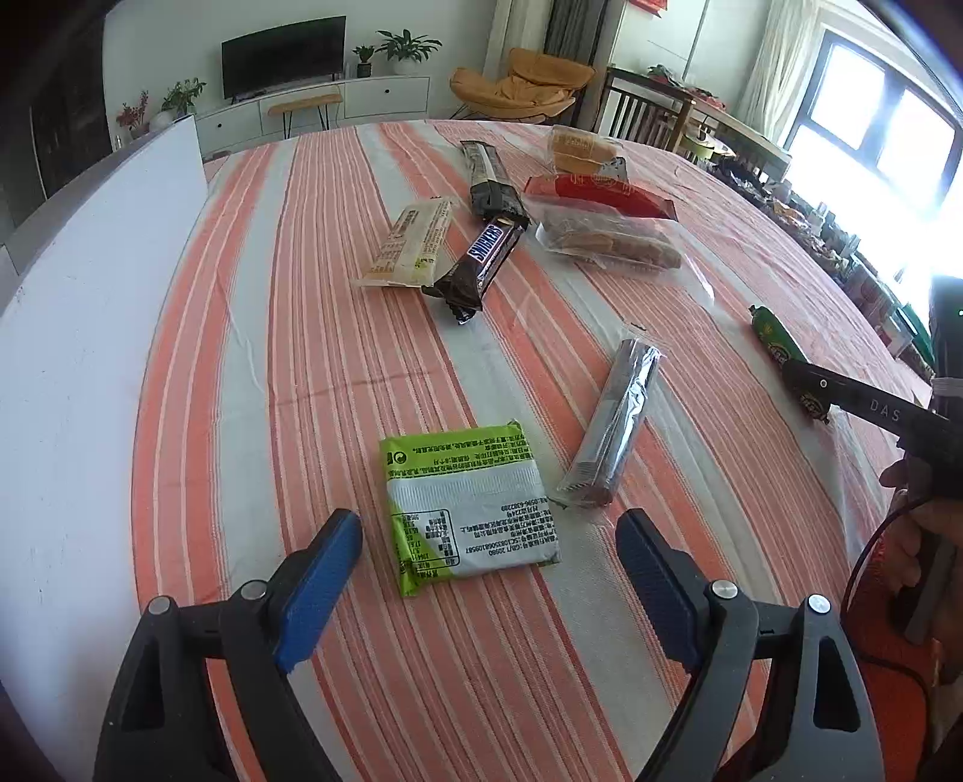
Grasp planning: width of the green-and-white snack packet? Report lengths in centimeters.
Answer:
5.2 centimetres
the depth at the green-and-white snack packet? Report lengths in centimeters.
Answer:
11.8 centimetres
